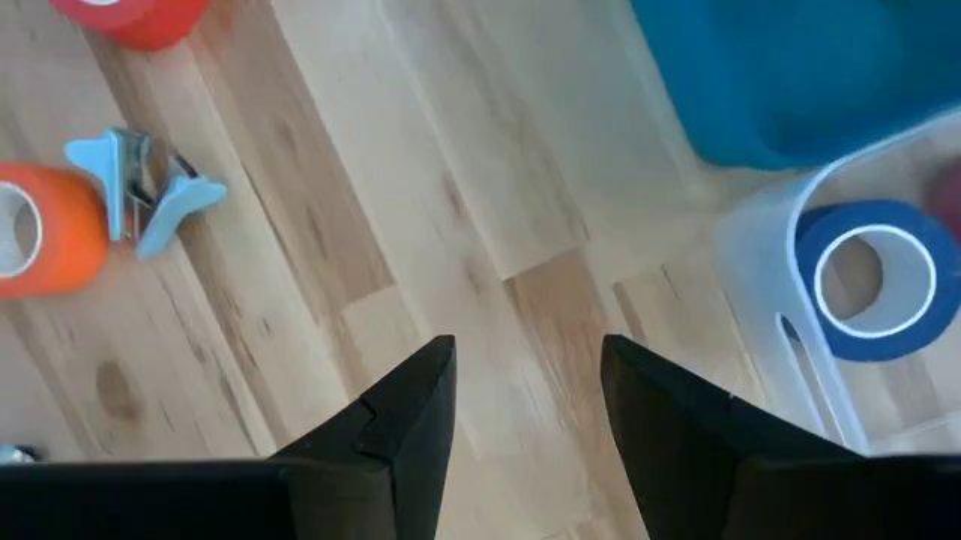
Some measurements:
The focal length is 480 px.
> Would you say the end effector should go up or down, in its camera view, to point directly at the staple remover located at (143, 189)?
A. up B. down
A
> Quick one: gripper-relative move to the orange tape located at (39, 225), all three components?
A. right 209mm, then up 0mm, then forward 108mm B. left 209mm, then up 0mm, then forward 108mm
B
> Tell me how far the end effector's fingertips are from the blue tape roll located at (864, 278).
A. 83mm B. 182mm
B
> State the lateral offset of the staple remover located at (143, 189) with respect to the gripper tips.
A. right 171mm B. left 171mm
B
